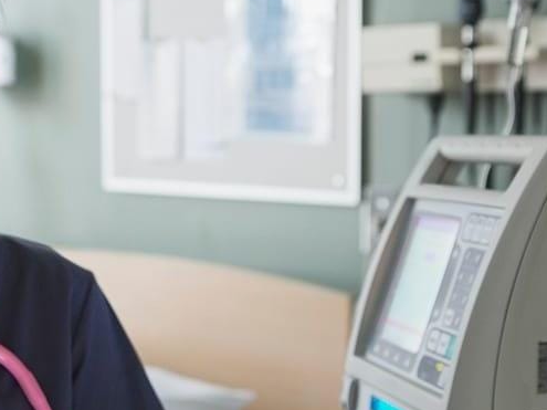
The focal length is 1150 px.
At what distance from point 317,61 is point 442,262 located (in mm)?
1053

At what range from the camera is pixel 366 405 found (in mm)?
1253

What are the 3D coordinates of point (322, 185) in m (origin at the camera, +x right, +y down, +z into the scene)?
(0.09, -0.04, 2.18)

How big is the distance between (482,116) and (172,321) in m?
0.74

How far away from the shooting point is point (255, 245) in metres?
2.31

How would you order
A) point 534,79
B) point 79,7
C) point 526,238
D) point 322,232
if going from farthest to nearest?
1. point 79,7
2. point 322,232
3. point 534,79
4. point 526,238

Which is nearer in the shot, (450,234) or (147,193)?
(450,234)

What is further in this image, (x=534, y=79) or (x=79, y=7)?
(x=79, y=7)

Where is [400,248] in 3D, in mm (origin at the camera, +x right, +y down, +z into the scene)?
(141, 49, 1302)

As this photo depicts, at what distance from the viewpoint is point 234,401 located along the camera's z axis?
2009mm

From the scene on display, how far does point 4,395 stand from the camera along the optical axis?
990 mm

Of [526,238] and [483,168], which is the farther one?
[483,168]

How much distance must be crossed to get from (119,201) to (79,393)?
57.9 inches

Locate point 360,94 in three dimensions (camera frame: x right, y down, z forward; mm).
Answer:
(156, -199, 2126)

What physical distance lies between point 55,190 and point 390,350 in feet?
5.20

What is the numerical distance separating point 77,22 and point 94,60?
0.33 ft

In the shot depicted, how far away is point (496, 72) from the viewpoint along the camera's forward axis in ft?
6.29

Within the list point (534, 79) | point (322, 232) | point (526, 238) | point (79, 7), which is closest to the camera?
point (526, 238)

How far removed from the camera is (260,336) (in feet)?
7.04

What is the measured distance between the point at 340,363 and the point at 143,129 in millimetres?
727

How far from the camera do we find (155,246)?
2.48 metres

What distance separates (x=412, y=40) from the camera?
6.34 feet

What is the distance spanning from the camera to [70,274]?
43.4 inches
